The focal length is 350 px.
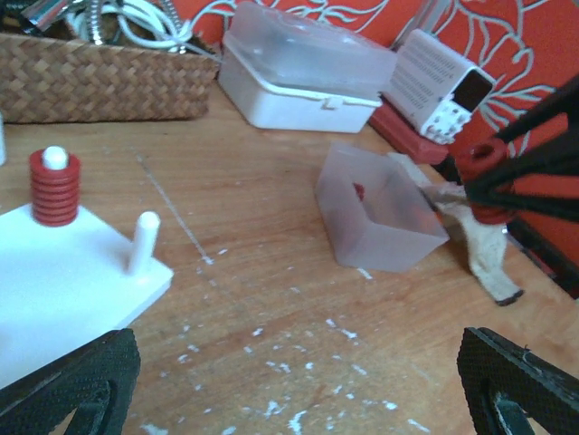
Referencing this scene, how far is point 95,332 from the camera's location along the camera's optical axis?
8.70 inches

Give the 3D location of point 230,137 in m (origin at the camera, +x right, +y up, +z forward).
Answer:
(-0.089, 0.114, 0.478)

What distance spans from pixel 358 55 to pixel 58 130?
41.6 cm

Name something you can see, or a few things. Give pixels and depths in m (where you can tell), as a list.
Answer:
- white flat base plate (54, 281): 0.232 m
- smaller red spring (54, 187): 0.236 m
- translucent plastic bin (380, 217)
- bare white peg (141, 240): 0.231 m

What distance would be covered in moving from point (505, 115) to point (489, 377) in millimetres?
750

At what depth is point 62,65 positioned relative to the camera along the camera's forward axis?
1.044 feet

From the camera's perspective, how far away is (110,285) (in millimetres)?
246

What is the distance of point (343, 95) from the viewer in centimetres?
56.3

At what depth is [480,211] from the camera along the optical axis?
22.5cm

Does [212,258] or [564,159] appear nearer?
[564,159]

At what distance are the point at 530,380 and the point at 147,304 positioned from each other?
0.249 m

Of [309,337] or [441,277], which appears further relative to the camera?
[441,277]

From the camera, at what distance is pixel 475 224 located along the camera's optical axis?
1.494ft

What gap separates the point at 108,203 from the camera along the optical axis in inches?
12.42

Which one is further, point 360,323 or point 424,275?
point 424,275

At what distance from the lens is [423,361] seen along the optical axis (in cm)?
33.6

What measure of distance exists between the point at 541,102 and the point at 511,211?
0.219 feet

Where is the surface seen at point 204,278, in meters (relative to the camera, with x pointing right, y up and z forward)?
(-0.078, -0.048, 0.301)
